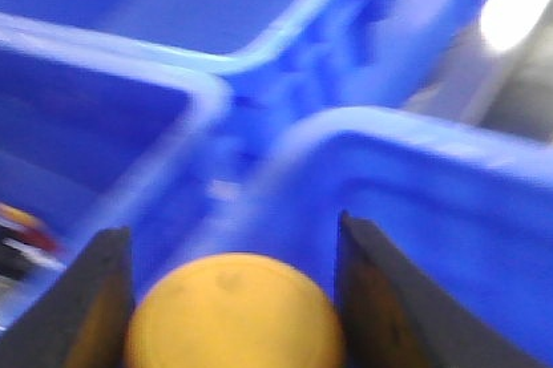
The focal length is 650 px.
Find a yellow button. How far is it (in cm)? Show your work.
Pixel: (235, 339)
Opposite edges: (126, 341), (343, 341)
Size in pixels = 343 - 126 = 217 px
Real size: about 3.2 cm
Depth = focal length * real size / size in pixels = 650 * 3.2 / 217 = 9.6 cm
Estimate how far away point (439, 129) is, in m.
0.256
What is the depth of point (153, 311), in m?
0.099
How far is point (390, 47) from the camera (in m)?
0.433
